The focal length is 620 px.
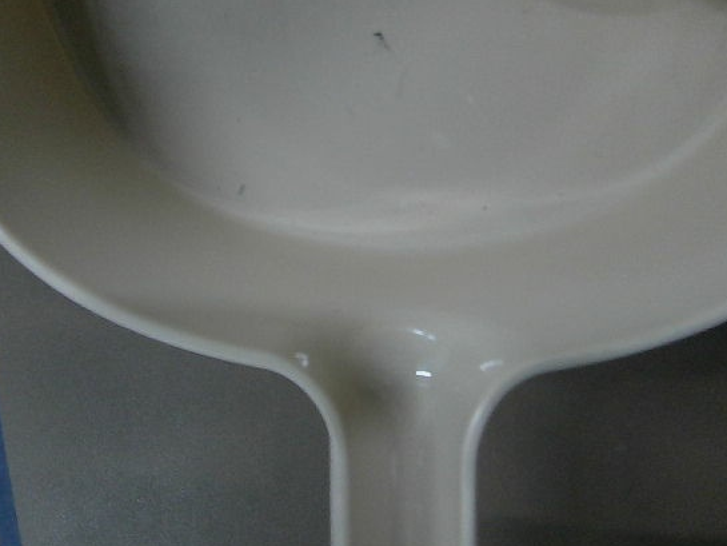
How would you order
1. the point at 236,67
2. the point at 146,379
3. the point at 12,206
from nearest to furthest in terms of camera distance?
1. the point at 12,206
2. the point at 236,67
3. the point at 146,379

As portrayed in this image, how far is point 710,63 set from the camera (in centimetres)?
15.8

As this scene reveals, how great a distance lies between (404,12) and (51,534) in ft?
0.738

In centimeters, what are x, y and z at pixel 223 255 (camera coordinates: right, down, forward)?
(-3.7, -0.5, 16.4)

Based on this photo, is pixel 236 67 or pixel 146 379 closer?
pixel 236 67

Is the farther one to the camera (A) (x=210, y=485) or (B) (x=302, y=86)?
(A) (x=210, y=485)

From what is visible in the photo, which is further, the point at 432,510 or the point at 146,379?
the point at 146,379

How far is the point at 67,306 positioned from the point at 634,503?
0.657 feet

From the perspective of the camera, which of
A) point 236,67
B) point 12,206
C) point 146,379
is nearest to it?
point 12,206

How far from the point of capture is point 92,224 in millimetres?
157

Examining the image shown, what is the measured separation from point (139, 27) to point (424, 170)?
87 millimetres

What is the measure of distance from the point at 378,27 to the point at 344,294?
71 mm

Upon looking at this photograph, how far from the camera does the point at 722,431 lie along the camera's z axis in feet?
0.649

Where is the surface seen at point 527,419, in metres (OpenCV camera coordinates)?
(0.053, 0.048, 0.203)

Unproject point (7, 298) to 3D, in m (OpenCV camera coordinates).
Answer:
(-0.120, 0.009, 0.207)

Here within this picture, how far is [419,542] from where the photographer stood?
15.6cm

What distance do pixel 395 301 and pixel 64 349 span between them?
124 millimetres

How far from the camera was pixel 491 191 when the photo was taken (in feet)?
0.562

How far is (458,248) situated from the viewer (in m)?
0.171

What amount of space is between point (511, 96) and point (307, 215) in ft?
0.210

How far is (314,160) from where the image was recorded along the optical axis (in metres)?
0.173

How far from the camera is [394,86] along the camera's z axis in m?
0.167

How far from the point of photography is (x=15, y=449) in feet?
0.740
